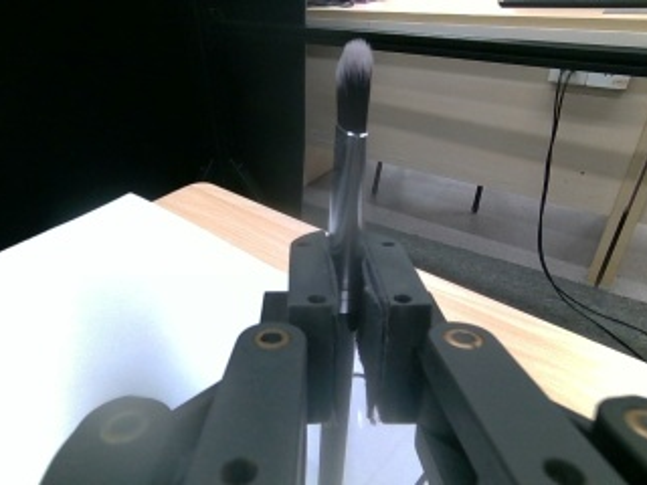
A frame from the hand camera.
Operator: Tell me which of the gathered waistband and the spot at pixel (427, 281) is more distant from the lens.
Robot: no gathered waistband in this image
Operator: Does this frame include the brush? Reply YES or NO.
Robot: YES
